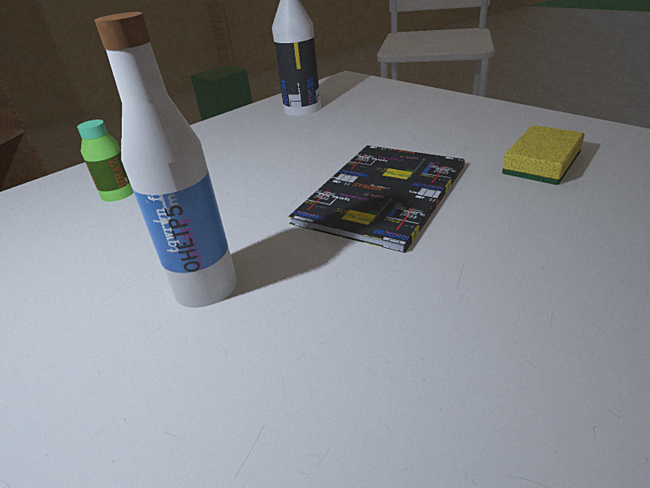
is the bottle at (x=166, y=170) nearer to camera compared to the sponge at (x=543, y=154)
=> Yes
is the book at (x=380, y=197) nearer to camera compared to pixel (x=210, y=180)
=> No
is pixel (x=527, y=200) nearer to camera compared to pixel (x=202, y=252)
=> No
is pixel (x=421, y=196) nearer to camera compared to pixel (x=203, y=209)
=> No
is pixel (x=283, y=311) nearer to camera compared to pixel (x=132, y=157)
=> No
